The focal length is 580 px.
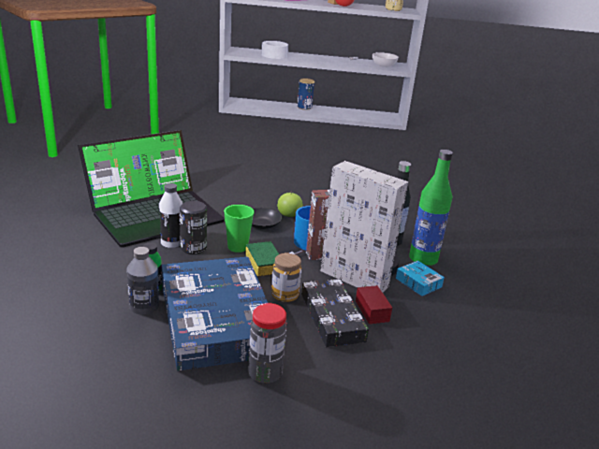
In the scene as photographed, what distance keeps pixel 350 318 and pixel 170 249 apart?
521 millimetres

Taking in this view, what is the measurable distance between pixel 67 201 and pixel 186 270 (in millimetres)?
570

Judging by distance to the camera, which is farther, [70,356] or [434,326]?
[434,326]

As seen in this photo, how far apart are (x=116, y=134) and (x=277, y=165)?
2.059ft

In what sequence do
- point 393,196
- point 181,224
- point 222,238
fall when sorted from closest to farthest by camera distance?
1. point 393,196
2. point 181,224
3. point 222,238

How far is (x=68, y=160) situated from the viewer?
191.7 centimetres

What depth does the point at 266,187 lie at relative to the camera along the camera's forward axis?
185.6 centimetres

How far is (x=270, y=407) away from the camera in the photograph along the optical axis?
3.435 feet

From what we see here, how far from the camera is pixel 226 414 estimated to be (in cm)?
102.4

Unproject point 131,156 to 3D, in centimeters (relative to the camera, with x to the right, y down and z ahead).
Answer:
(-47.6, -19.2, 165.5)

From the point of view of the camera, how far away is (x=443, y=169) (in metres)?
1.415

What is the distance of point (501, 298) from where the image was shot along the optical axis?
141.0 centimetres

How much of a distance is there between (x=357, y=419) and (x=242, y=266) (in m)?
0.459

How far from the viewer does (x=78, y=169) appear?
1860mm

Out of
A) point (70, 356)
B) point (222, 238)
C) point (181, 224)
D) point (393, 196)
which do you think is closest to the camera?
point (70, 356)

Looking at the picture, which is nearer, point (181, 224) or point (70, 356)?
point (70, 356)

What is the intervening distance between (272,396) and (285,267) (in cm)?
30.5

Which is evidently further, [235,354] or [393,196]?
[393,196]

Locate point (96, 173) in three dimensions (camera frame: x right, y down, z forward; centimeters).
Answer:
(-55.6, -14.0, 160.2)

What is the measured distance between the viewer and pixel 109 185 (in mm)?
1624

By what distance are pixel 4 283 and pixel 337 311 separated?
74.4 cm

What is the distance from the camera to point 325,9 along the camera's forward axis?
2257 millimetres

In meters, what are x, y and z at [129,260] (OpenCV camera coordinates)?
(-0.415, 0.088, 1.427)
